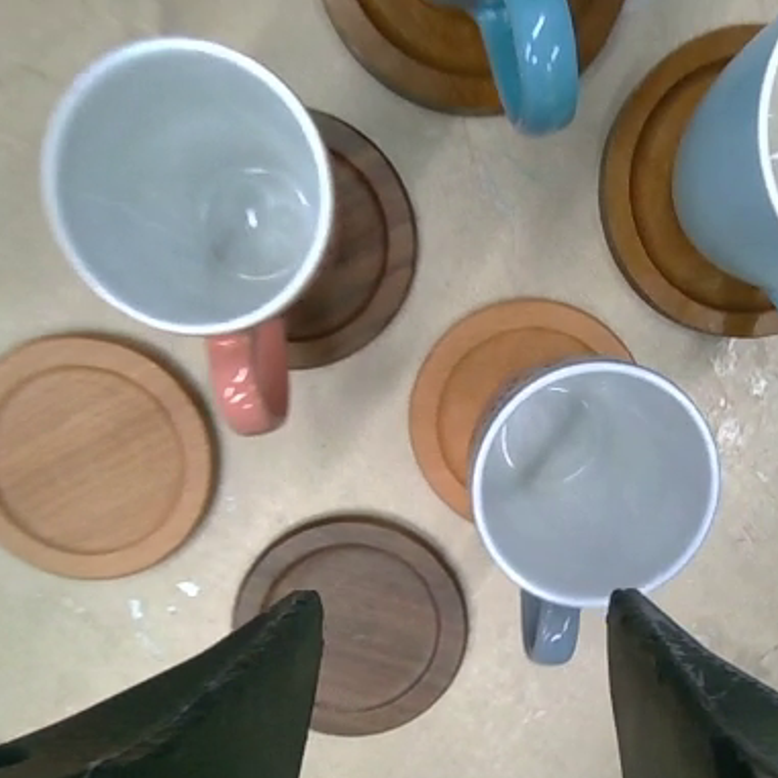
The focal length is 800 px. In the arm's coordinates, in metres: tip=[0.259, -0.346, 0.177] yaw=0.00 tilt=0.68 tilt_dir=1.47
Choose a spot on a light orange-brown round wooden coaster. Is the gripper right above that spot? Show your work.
Light orange-brown round wooden coaster: pixel (82, 440)
Spot straight below the gripper: (446, 476)
Offset right in the picture: about -0.130 m
Offset up in the picture: about 0.015 m
Picture right, in the arm's axes = (cos(yaw), sin(yaw)) = (cos(0.00), sin(0.00)) = (1.000, 0.000)
Picture up, in the arm's axes = (-sin(yaw), cos(yaw)) = (0.000, 1.000)
Move = offset right * picture right + offset up * picture up = -0.130 * (1.000, 0.000) + 0.015 * (0.000, 1.000) = (-0.130, 0.015) m
Goal = tip + move = (0.259, -0.346) + (-0.130, 0.015) = (0.129, -0.331) m
Distance to move = sqrt((-0.130)^2 + 0.015^2) = 0.131 m
Lined up (within 0.02 m)? 0.131 >= 0.02, so no
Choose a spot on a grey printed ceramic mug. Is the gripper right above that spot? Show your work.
Grey printed ceramic mug: pixel (595, 470)
Spot straight below the gripper: (446, 476)
Offset right in the picture: about 0.055 m
Offset up in the picture: about 0.004 m
Picture right, in the arm's axes = (cos(yaw), sin(yaw)) = (cos(0.00), sin(0.00)) = (1.000, 0.000)
Picture up, in the arm's axes = (-sin(yaw), cos(yaw)) = (0.000, 1.000)
Move = offset right * picture right + offset up * picture up = 0.055 * (1.000, 0.000) + 0.004 * (0.000, 1.000) = (0.055, 0.004) m
Goal = tip + move = (0.259, -0.346) + (0.055, 0.004) = (0.314, -0.342) m
Distance to move = sqrt(0.055^2 + 0.004^2) = 0.055 m
Lined up (within 0.02 m)? 0.055 >= 0.02, so no
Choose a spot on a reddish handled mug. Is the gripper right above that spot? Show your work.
Reddish handled mug: pixel (182, 164)
Spot straight below the gripper: (446, 476)
Offset right in the picture: about -0.079 m
Offset up in the picture: about 0.102 m
Picture right, in the arm's axes = (cos(yaw), sin(yaw)) = (cos(0.00), sin(0.00)) = (1.000, 0.000)
Picture up, in the arm's axes = (-sin(yaw), cos(yaw)) = (0.000, 1.000)
Move = offset right * picture right + offset up * picture up = -0.079 * (1.000, 0.000) + 0.102 * (0.000, 1.000) = (-0.079, 0.102) m
Goal = tip + move = (0.259, -0.346) + (-0.079, 0.102) = (0.180, -0.244) m
Distance to move = sqrt((-0.079)^2 + 0.102^2) = 0.129 m
Lined up (within 0.02 m)? 0.129 >= 0.02, so no
